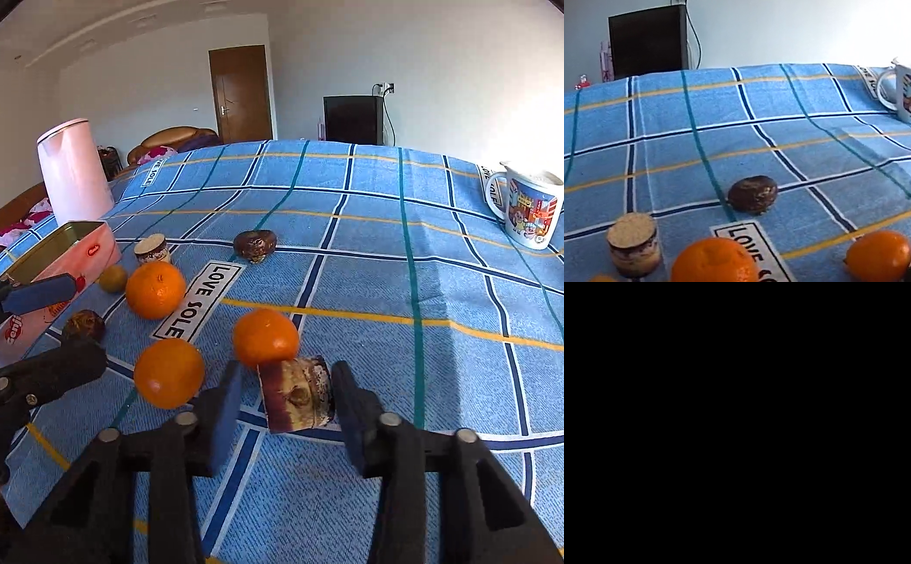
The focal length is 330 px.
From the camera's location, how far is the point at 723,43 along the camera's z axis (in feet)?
5.467

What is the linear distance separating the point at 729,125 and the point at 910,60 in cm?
30.6

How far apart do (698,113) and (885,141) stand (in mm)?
243

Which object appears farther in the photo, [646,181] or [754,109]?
[754,109]

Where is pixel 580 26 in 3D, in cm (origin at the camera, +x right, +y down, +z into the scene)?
(-151.7, -116.8, 271.4)

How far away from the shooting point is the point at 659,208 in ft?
0.844

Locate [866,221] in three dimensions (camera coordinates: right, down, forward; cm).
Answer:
(9.9, 6.0, 22.7)

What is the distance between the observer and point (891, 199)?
0.254 metres

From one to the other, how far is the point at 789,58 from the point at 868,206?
127.9cm

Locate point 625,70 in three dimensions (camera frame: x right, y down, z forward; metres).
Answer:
(-0.750, -0.500, 2.046)

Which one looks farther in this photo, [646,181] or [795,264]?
[646,181]

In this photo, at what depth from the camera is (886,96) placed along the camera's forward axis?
1.644ft

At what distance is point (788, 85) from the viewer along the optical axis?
1.586 ft

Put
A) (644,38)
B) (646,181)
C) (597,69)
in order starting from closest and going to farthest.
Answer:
(646,181) → (644,38) → (597,69)

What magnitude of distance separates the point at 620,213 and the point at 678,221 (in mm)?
55

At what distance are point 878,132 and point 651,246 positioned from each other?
0.331 metres

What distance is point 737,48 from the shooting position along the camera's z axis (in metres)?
1.618

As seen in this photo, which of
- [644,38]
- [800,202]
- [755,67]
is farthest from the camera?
[644,38]

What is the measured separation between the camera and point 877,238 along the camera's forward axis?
171 millimetres

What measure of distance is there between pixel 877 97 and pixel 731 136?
254mm

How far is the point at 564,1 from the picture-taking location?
9.312 ft

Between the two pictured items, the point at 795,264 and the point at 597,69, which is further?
the point at 597,69

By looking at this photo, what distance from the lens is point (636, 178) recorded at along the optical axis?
1.009 feet
